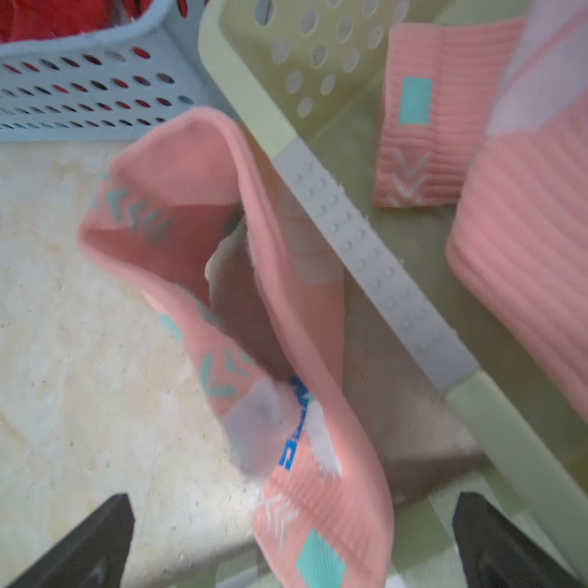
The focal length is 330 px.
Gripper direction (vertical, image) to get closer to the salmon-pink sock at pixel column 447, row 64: up.
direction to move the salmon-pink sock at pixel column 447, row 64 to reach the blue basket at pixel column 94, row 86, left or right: left
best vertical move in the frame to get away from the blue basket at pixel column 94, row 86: down
